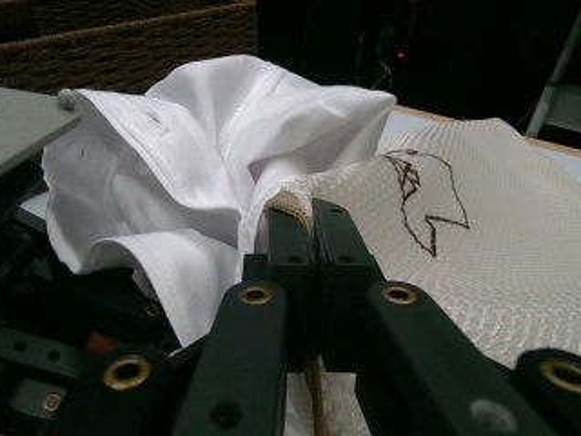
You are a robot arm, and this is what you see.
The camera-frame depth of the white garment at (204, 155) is 157 millimeters.
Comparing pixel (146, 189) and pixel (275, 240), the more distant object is pixel (146, 189).
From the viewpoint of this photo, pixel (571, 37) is 1311 millimeters away.
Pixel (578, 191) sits 289 millimeters from the camera.
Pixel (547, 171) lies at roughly 290 millimeters from the camera.
